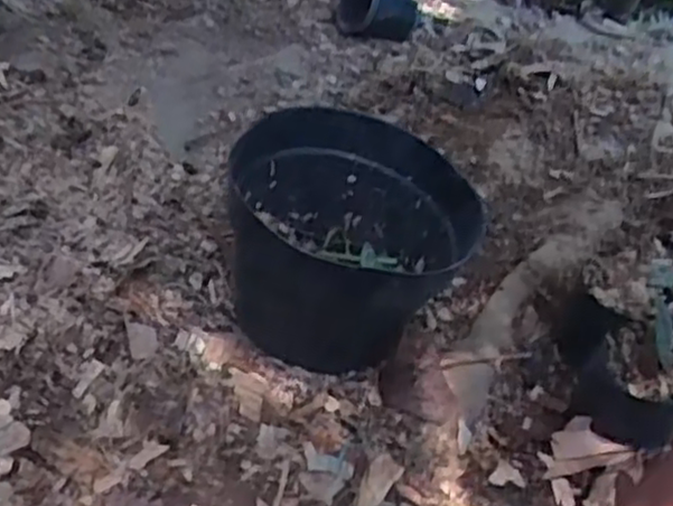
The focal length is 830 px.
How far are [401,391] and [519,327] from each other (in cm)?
15.5

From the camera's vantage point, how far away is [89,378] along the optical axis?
606mm

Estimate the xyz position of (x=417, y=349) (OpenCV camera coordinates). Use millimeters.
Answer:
(69, 83, 716)

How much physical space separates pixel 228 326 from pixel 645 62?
0.94 m

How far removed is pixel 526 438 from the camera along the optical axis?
717 mm

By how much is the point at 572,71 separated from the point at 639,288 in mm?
640

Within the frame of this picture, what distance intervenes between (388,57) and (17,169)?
602mm

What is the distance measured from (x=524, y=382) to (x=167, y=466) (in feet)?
1.12

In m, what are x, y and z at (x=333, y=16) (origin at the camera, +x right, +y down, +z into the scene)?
(-0.005, -0.388, 1.354)

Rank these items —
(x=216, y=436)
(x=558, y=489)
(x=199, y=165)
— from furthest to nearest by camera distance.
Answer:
1. (x=199, y=165)
2. (x=558, y=489)
3. (x=216, y=436)

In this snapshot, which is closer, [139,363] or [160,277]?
[139,363]

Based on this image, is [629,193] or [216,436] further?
[629,193]

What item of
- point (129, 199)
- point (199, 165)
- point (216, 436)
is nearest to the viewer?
point (216, 436)

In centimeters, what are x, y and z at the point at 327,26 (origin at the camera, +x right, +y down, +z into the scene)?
(-1.4, -36.3, 132.6)

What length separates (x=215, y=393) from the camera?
636 millimetres

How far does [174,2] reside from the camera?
55.47 inches

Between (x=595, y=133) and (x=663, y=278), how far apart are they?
0.46 metres

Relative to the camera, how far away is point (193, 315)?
29.33 inches

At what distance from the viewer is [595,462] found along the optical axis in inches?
28.07

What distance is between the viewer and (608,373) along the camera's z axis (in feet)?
2.35

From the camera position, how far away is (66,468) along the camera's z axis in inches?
23.03

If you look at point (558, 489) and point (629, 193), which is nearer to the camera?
point (558, 489)

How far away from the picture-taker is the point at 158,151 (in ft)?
3.21
